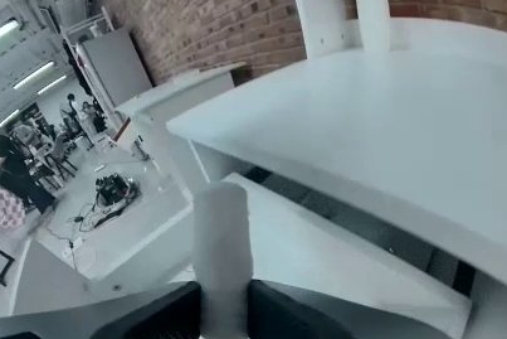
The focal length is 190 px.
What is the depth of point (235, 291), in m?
0.098
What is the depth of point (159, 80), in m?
1.851
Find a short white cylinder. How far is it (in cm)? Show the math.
Location: (222, 245)
Endpoints: (193, 262), (252, 262)
Apparent span = 252 - 193 = 59 px
Actual span ≈ 3.4 cm
Distance = focal length * actual span / apparent span = 190 * 3.4 / 59 = 10.9 cm
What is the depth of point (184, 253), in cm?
28.8
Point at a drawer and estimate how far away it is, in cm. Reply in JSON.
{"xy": [342, 265], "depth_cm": 18.3}
